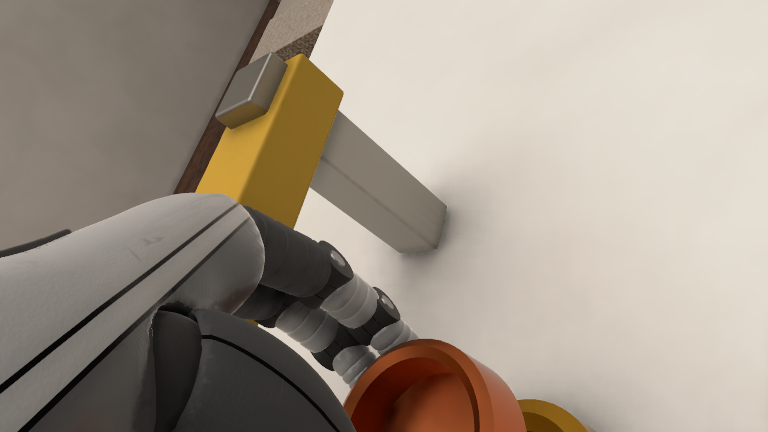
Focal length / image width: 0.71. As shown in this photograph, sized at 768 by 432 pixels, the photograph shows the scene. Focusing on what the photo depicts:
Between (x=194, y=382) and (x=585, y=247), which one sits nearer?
(x=194, y=382)

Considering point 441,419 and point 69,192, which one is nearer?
point 441,419

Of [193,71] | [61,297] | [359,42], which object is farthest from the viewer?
[193,71]

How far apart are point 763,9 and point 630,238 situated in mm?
128

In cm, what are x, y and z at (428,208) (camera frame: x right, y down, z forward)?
(2.6, -0.4, 31.8)

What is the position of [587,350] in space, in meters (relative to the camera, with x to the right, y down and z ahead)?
(0.085, 0.056, 0.231)

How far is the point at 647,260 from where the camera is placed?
0.234 m

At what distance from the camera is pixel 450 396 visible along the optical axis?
0.176 metres

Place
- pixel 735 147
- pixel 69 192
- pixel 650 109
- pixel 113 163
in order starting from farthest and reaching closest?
pixel 113 163 > pixel 69 192 > pixel 650 109 > pixel 735 147

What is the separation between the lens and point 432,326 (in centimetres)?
29.3

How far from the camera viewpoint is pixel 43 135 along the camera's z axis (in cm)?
276.6

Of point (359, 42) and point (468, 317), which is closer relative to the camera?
point (468, 317)

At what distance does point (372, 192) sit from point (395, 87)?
0.186m

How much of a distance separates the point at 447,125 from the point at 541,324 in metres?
0.168

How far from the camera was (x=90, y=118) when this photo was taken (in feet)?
9.656

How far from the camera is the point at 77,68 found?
2.930 meters

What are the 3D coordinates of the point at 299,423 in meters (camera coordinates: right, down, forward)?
(-0.013, 0.031, 0.084)

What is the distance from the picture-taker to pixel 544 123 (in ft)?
1.034

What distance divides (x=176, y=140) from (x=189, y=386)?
11.344ft

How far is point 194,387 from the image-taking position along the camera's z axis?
0.078 meters

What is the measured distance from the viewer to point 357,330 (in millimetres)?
182

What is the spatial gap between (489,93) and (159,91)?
128.69 inches

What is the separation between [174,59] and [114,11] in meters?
0.398
